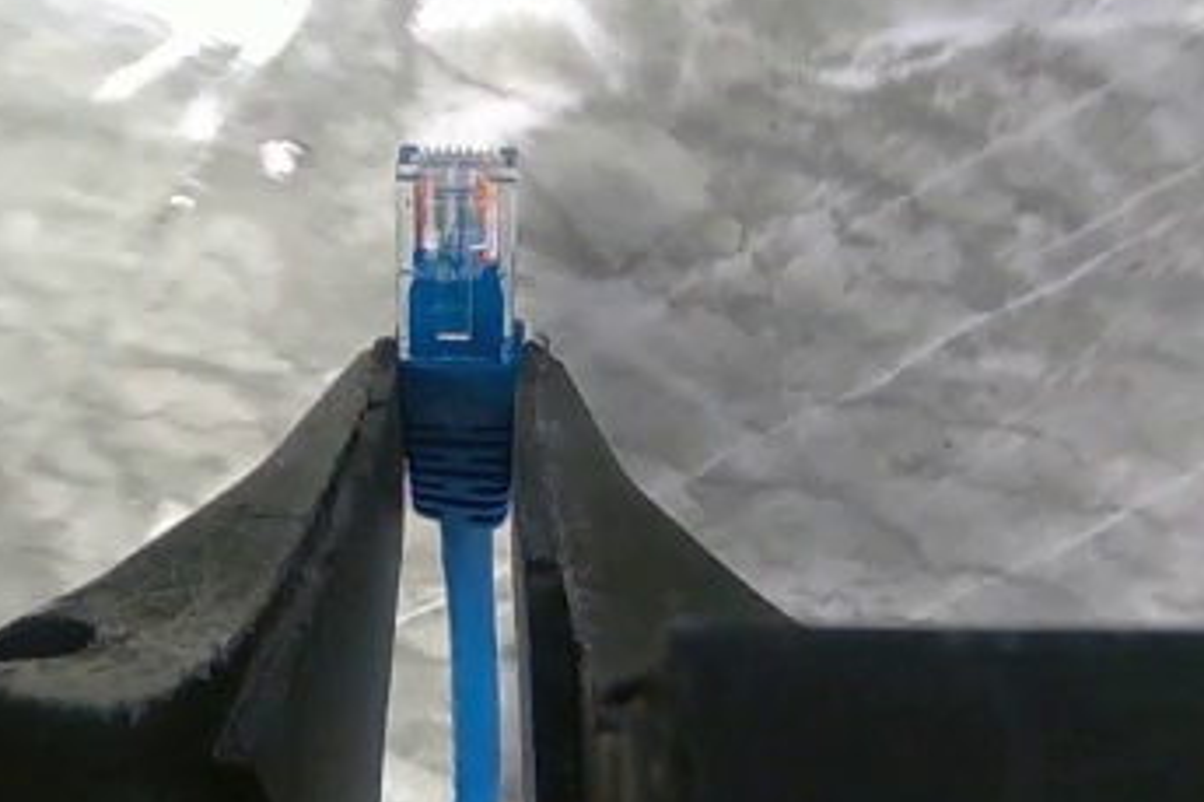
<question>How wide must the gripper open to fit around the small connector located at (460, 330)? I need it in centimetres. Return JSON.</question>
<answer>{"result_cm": 1.2}</answer>
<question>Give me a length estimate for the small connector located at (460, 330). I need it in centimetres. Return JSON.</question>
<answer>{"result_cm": 3.9}</answer>
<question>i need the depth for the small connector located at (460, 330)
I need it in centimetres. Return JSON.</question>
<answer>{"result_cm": 14.0}</answer>
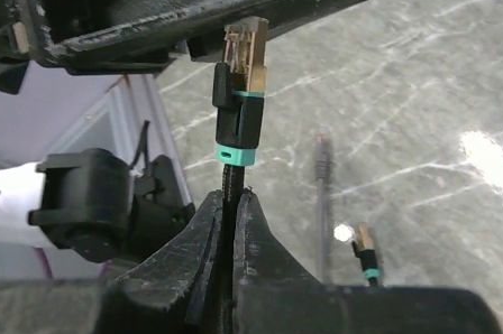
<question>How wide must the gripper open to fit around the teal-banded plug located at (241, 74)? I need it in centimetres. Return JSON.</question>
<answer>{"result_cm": 1.4}</answer>
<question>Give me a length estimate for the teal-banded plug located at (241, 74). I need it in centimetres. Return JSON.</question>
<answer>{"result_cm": 4.2}</answer>
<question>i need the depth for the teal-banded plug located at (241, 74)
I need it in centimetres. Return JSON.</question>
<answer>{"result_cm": 12.5}</answer>
